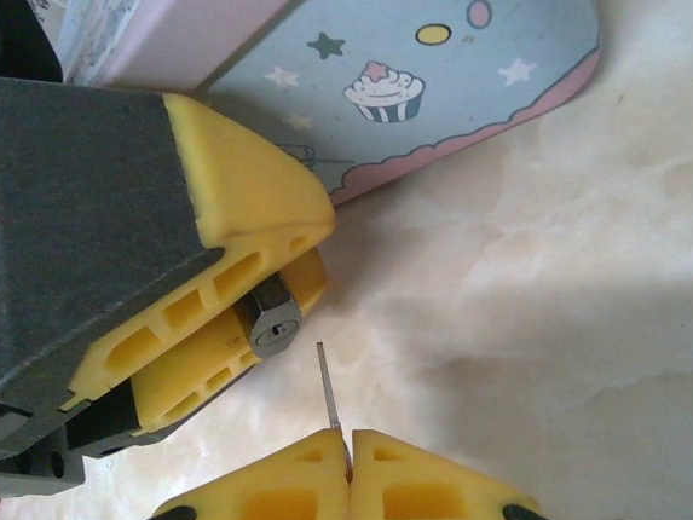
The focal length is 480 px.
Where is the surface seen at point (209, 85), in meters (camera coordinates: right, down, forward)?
(-0.030, -0.038, 0.104)

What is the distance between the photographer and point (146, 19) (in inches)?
3.50

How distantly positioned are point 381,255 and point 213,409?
93 mm

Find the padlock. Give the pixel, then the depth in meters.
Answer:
(272, 327), 0.114 meters

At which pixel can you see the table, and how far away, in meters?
[560, 345], 0.098 meters

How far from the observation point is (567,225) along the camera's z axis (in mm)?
103

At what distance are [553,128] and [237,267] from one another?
0.079m

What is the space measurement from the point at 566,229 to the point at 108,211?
0.091 m

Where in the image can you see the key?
(328,386)

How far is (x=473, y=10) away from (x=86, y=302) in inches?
3.26

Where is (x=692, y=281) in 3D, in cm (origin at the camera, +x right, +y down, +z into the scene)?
(6.2, 0.4, 8.5)

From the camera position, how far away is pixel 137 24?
9.1cm

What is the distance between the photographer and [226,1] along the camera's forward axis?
0.276 ft

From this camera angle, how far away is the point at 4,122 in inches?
3.07

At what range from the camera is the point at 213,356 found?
4.51 inches

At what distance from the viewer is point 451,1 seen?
0.279ft

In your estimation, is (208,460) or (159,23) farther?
(208,460)

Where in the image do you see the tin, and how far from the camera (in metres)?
(439, 90), 0.106 metres

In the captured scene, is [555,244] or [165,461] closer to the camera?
[555,244]

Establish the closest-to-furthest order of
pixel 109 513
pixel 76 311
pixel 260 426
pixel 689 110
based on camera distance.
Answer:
pixel 76 311
pixel 689 110
pixel 260 426
pixel 109 513

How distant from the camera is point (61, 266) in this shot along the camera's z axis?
7.4cm
